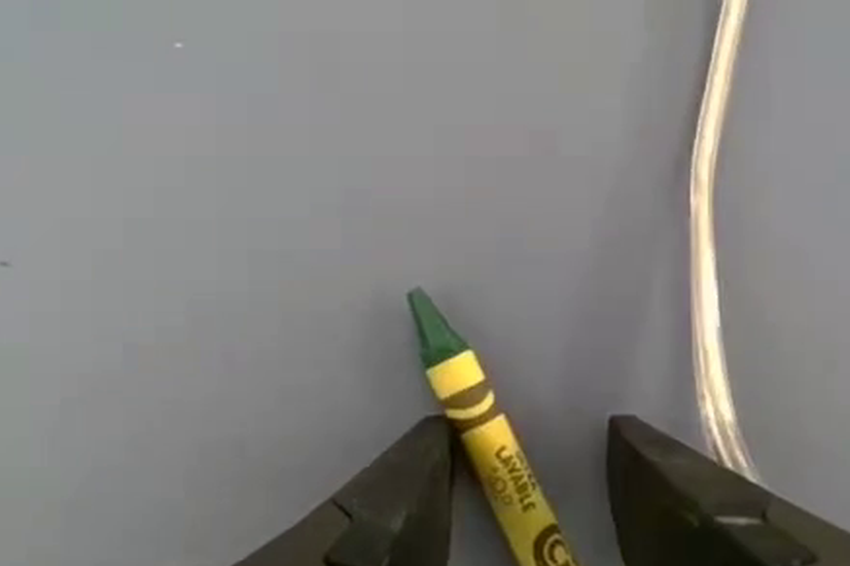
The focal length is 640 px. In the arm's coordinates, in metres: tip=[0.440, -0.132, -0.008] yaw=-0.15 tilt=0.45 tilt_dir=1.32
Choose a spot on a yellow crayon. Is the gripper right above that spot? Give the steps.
Yellow crayon: pixel (454, 368)
Going straight down, the gripper lands at: (525, 455)
Gap right in the picture ≈ -0.012 m
Gap up in the picture ≈ 0.014 m
Picture right, in the arm's axes = (cos(yaw), sin(yaw)) = (cos(-0.15), sin(-0.15)) = (0.989, -0.149)
Picture up, in the arm's axes = (-sin(yaw), cos(yaw)) = (0.149, 0.989)
Move = gap right × picture right + gap up × picture up = -0.012 × (0.989, -0.149) + 0.014 × (0.149, 0.989) = (-0.010, 0.016) m
Target = tip + move = (0.440, -0.132) + (-0.010, 0.016) = (0.430, -0.116) m
Distance to move = √((-0.010)² + 0.016²) = 0.019 m
Lined up (within 0.02 m)? 0.019 < 0.02, so yes
